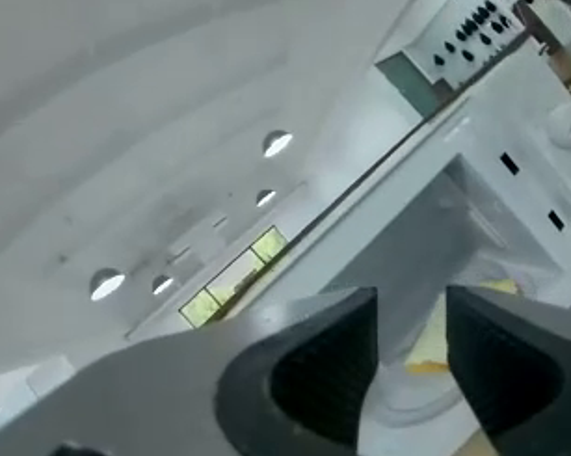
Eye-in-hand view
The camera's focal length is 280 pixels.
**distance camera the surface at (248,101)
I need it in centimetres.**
495.3cm

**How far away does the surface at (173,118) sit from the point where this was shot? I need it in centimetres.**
427.8cm

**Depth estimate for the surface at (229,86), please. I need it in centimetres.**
437.9cm

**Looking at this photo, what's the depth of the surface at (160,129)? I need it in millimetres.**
4304mm

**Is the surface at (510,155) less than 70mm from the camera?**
No

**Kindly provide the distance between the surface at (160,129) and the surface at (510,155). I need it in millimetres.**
4828mm

